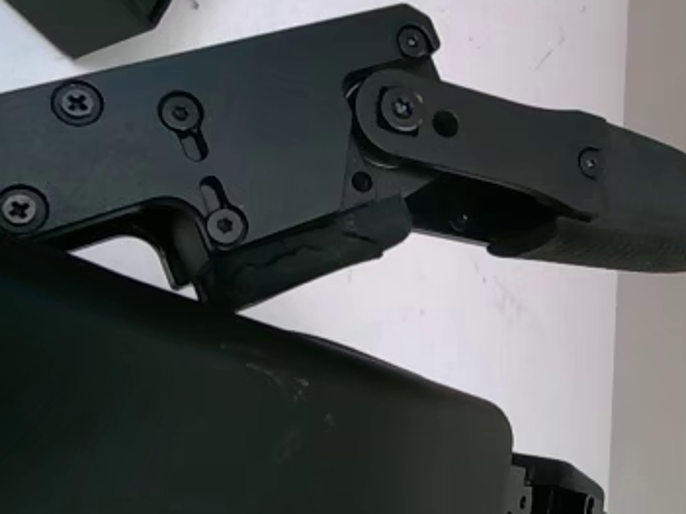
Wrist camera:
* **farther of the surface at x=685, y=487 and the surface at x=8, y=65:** The surface at x=685, y=487
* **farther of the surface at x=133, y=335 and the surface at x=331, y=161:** The surface at x=331, y=161
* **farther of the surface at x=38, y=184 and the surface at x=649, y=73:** The surface at x=649, y=73
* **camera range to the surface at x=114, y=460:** 0.061 m
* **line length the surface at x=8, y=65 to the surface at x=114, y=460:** 0.195 m
